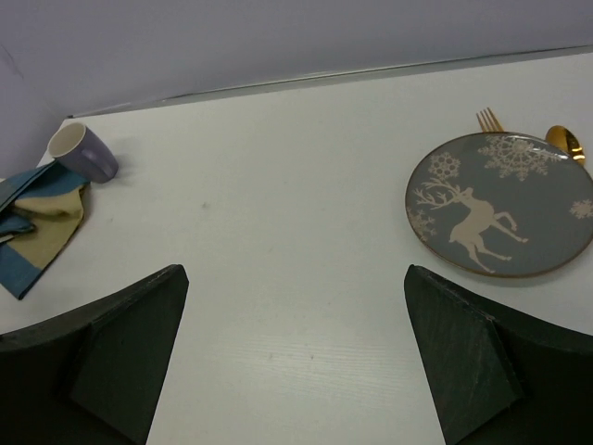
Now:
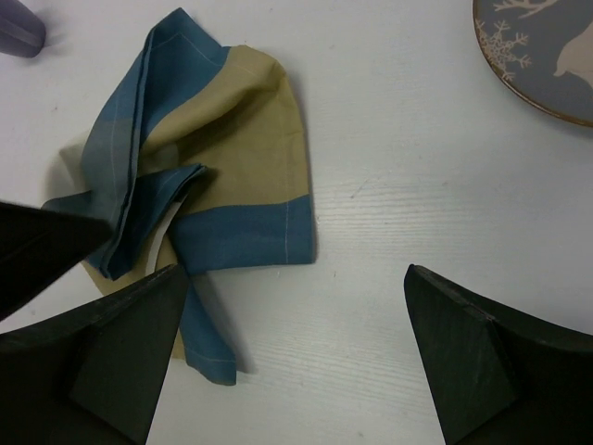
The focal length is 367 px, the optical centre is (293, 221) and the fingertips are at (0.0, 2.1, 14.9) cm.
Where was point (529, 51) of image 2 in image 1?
[435, 227]
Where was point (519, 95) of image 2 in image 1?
[429, 250]
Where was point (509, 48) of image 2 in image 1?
[424, 224]
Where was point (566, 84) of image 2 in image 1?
[455, 247]
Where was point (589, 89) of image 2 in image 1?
[467, 251]
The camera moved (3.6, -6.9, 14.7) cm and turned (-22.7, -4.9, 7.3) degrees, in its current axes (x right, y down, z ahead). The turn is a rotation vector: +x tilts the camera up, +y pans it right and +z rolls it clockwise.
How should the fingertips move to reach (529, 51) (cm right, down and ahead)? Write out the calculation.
Same point in image 1: (435, 227)
Lens distortion: small
With the camera's turn undone = (435, 227) rotated by (22.7, 4.9, -7.3) degrees = (477, 48)
Shift in x = 477 − 529 = -52 px
Pixels from centre = 477 − 293 = 184 px
Depth = (focal length × move right − pixels from centre × move ahead) ÷ shift = (367 × 3.6 − 184 × 14.7) ÷ (-52) = (1321.2 − 2704.8) ÷ (-52) = -1383.6 ÷ (-52) = 26.6 cm
Right of the camera ≈ 17.5 cm
Down from the camera ≈ -12.5 cm
Offset = (right, down, depth) − fingertips = (17.5, -12.5, 26.6) − (0.0, 2.1, 14.9) = (17.5, -14.6, 11.7) cm
Is that point where the fingertips would close? no
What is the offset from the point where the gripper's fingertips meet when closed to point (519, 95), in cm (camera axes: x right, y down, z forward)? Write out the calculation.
Same point in image 1: (429, 250)
Lens distortion: small
With the camera's turn undone = (429, 250) rotated by (22.7, 4.9, -7.3) degrees = (469, 77)
Shift in x = 469 − 519 = -50 px
Pixels from centre = 469 − 293 = 176 px
Depth = (focal length × move right − pixels from centre × move ahead) ÷ shift = (367 × 3.6 − 176 × 14.7) ÷ (-50) = (1321.2 − 2587.2) ÷ (-50) = -1266 ÷ (-50) = 25.3 cm
Right of the camera ≈ 15.8 cm
Down from the camera ≈ -8.8 cm
Offset = (right, down, depth) − fingertips = (15.8, -8.8, 25.3) − (0.0, 2.1, 14.9) = (15.8, -10.9, 10.4) cm
Is that point where the fingertips would close? no
